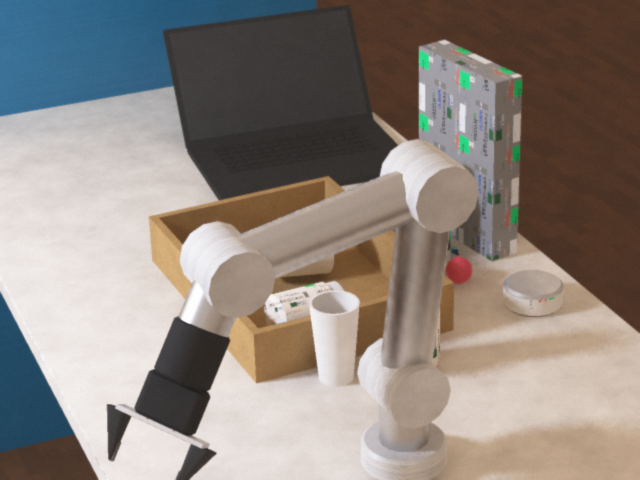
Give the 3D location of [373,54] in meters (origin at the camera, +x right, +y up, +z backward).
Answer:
(0.173, 0.599, -5.319)

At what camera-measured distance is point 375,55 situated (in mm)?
5311

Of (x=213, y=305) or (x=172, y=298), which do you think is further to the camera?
(x=172, y=298)

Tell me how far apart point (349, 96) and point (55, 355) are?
0.903 m

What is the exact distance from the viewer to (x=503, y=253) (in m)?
2.486

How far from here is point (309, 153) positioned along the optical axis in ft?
9.263

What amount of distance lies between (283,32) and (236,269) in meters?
1.204

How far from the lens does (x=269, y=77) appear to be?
2.921m

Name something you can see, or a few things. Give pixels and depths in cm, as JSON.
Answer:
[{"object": "laptop", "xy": [275, 101], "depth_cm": 291.7}, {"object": "can", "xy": [533, 293], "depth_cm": 231.5}]

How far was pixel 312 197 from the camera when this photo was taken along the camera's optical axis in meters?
2.579

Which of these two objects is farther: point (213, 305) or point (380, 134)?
point (380, 134)

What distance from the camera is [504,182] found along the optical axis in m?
2.431

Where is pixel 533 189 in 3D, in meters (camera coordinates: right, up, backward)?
(0.567, 0.134, -4.380)

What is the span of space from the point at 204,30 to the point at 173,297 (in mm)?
673

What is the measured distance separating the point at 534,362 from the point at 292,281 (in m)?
0.408

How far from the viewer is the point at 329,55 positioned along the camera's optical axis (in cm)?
295.5

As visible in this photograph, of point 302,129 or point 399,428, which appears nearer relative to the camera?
point 399,428

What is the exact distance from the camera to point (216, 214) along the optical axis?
2.515 m
